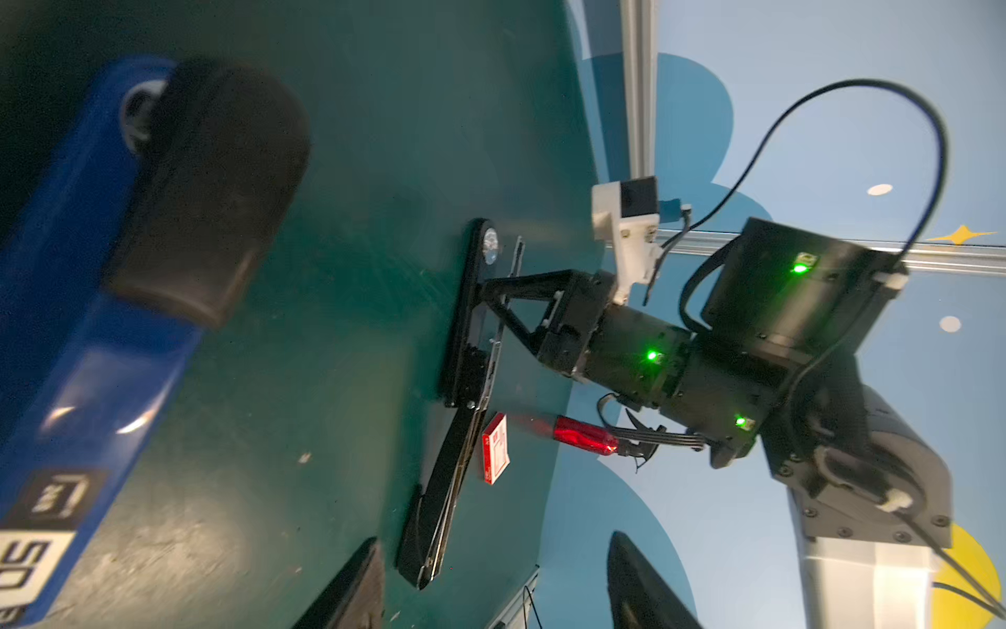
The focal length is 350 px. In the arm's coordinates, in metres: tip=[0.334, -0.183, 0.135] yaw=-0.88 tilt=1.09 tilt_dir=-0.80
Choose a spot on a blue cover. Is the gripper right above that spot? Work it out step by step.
Blue cover: pixel (92, 355)
Spot straight below the gripper: (224, 413)
Gap right in the picture ~ -0.037 m
Gap up in the picture ~ 0.050 m
Picture right, in the arm's axes = (cos(yaw), sin(yaw)) = (cos(-0.88), sin(-0.88)) = (0.637, -0.771)
Picture up, in the arm's axes = (-sin(yaw), cos(yaw)) = (0.771, 0.637)
Move = gap right * picture right + gap up * picture up = -0.037 * (0.637, -0.771) + 0.050 * (0.771, 0.637) = (0.015, 0.060) m
Goal = tip + move = (0.334, -0.183) + (0.015, 0.060) = (0.349, -0.123) m
Distance to move = sqrt(0.015**2 + 0.060**2) = 0.062 m
Lined up (within 0.02 m)? 0.062 >= 0.02, so no
